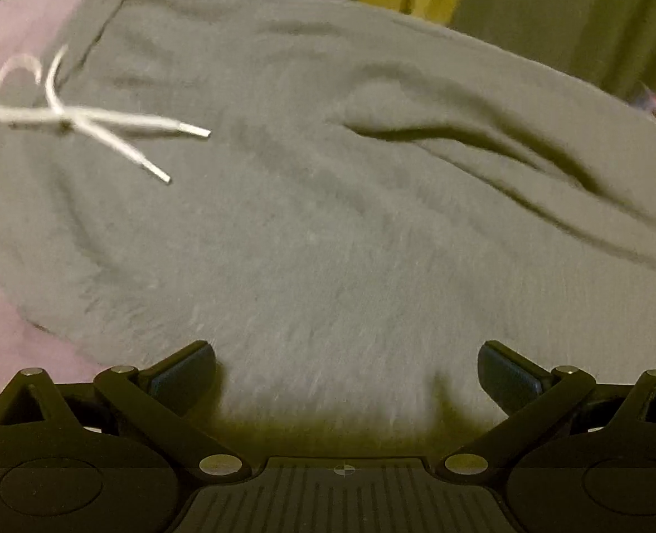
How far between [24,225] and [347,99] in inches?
8.40

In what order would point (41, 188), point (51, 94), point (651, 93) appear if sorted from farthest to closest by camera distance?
point (651, 93) > point (51, 94) > point (41, 188)

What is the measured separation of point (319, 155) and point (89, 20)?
268 millimetres

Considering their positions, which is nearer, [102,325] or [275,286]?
[102,325]

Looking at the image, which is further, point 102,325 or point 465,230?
point 465,230

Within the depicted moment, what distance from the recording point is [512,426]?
72 mm

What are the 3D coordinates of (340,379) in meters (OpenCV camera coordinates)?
(0.005, 0.049, 0.175)

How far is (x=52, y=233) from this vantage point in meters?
0.180

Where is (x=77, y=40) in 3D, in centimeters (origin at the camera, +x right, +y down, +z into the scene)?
(-21.6, -18.9, 27.0)

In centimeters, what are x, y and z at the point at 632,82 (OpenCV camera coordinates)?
(104.9, -62.5, 105.1)

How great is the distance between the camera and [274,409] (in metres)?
0.163

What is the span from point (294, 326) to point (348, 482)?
5.05 inches

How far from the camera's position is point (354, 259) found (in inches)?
8.24

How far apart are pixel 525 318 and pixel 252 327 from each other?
0.473 feet

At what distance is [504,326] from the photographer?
0.204 metres

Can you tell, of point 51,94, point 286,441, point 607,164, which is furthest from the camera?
point 607,164

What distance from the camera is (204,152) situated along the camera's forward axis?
0.233 meters

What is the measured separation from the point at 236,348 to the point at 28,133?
0.196 meters

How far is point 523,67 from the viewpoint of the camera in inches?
13.62

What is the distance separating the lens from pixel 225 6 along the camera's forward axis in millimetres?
316

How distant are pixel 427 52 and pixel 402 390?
0.277 metres

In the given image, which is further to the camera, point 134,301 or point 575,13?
point 575,13

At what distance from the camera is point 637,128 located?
12.78 inches
